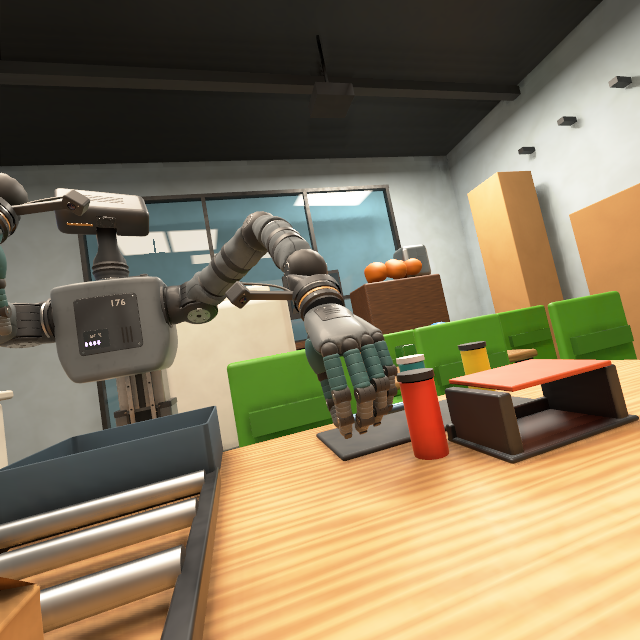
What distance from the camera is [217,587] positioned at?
0.22 metres

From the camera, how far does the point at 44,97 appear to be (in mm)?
2700

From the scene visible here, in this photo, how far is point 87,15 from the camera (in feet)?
7.12

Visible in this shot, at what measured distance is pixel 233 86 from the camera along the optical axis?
279.9 centimetres

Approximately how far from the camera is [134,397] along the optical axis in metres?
0.86

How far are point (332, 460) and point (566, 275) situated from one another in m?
4.05

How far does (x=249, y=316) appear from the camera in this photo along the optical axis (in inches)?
64.08

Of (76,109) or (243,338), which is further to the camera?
(76,109)

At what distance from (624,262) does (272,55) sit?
10.683 feet

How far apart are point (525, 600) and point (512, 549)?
0.04 meters

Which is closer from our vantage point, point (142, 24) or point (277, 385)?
point (277, 385)

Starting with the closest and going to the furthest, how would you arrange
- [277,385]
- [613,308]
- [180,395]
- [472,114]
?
1. [277,385]
2. [180,395]
3. [613,308]
4. [472,114]

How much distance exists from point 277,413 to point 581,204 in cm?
373.3

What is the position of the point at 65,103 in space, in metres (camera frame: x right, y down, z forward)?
(-2.201, -1.872, 2.792)

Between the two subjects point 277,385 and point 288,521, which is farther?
point 277,385

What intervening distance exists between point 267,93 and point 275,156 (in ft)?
3.30

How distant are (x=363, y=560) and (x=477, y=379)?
0.25 metres

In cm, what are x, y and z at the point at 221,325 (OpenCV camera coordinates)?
(-48.4, 2.7, 158.8)

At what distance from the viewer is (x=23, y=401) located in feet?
10.38

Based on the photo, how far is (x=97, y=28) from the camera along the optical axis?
226.0cm

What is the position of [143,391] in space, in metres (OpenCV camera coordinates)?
(-0.470, 0.190, 0.860)

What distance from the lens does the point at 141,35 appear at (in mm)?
2360

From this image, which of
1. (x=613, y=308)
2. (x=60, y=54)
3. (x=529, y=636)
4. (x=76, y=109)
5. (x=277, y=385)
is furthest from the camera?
(x=76, y=109)
